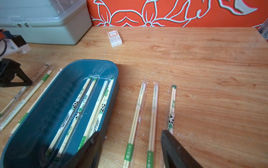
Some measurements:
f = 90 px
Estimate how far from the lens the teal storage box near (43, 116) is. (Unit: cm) Its depth is about 21.7 cm.
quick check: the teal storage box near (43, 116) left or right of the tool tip Left for the teal storage box near (43, 116).
